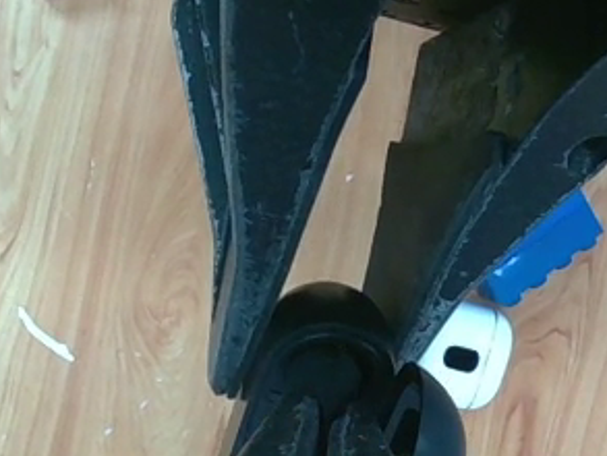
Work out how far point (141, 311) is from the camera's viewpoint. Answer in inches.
Approximately 16.8 in.
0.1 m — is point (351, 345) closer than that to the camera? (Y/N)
N.
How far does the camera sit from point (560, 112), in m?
Approximately 0.122 m.
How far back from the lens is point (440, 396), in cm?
Approximately 14.9 cm.
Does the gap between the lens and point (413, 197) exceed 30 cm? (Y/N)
N.
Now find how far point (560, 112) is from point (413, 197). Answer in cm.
Approximately 4.7 cm.
